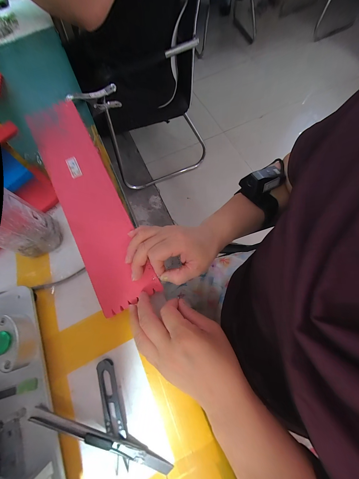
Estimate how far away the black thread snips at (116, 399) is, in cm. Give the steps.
Edge pixels: (106, 358), (118, 437)
Real span ≈ 8.8 cm
Span in the image = √((118 − 106)² + (437 − 358)²) = 80 px
Focal length ≈ 190 px
Depth = focal length × real span ÷ span in the image = 190 × 8.8 ÷ 80 = 20.9 cm
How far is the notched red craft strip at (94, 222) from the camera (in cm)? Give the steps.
Edge pixels: (43, 110), (134, 303)
Real span ≈ 32.2 cm
Span in the image = √((134 − 43)² + (303 − 110)²) = 213 px
Depth = focal length × real span ÷ span in the image = 190 × 32.2 ÷ 213 = 28.7 cm
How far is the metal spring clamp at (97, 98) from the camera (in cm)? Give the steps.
Edge pixels: (66, 99), (116, 86)
Real span ≈ 11.3 cm
Span in the image = √((116 − 66)² + (99 − 86)²) = 52 px
Depth = focal length × real span ÷ span in the image = 190 × 11.3 ÷ 52 = 41.3 cm
